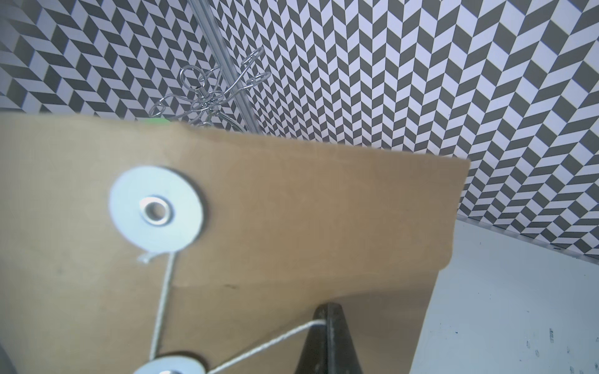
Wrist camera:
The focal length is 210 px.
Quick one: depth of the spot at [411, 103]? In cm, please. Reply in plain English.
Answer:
The spot at [411, 103] has a depth from the camera of 39.5 centimetres.
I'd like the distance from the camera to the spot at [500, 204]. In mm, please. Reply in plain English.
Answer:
From the viewpoint of this photo, the spot at [500, 204] is 418 millimetres away.
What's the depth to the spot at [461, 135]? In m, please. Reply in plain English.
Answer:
The range from the camera to the spot at [461, 135] is 0.381 metres.
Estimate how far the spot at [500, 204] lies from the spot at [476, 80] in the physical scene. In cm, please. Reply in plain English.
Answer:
In the real scene, the spot at [476, 80] and the spot at [500, 204] are separated by 24.3 centimetres, point to point.
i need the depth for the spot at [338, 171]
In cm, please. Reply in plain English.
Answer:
From the lens, the spot at [338, 171] is about 7.2 centimetres away.
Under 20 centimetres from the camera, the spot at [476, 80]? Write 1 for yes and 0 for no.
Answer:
0
